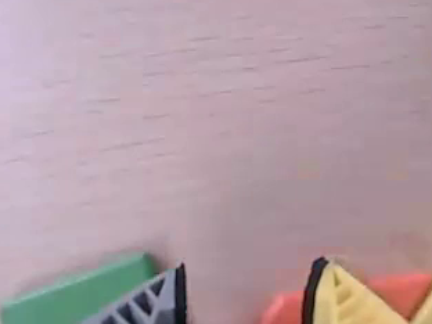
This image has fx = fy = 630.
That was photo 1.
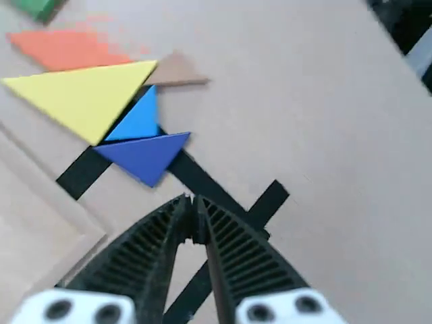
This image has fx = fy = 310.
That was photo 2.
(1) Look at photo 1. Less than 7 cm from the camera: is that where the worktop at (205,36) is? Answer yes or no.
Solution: No
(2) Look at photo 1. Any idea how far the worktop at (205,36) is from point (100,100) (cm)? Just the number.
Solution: 2.8
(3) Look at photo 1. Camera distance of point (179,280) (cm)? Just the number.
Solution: 12.2
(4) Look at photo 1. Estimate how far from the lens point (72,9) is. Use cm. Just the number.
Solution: 14.6
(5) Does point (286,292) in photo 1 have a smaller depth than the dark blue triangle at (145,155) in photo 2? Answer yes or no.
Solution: Yes
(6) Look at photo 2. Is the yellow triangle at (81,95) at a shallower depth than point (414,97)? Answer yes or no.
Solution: Yes
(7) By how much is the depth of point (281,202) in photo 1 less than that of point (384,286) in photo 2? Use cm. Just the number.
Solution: 13.4
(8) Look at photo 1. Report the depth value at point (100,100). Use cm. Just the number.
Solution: 14.2
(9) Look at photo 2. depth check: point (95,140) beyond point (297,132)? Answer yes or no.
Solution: No
